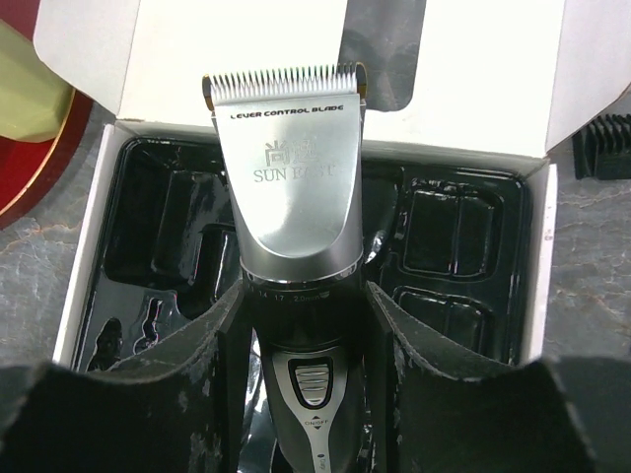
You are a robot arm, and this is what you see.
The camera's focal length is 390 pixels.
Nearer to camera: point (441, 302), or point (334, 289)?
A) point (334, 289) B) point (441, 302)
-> A) point (334, 289)
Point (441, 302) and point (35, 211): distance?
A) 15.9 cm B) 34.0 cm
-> B) 34.0 cm
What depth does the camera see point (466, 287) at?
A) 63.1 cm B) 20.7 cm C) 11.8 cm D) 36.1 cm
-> B) 20.7 cm
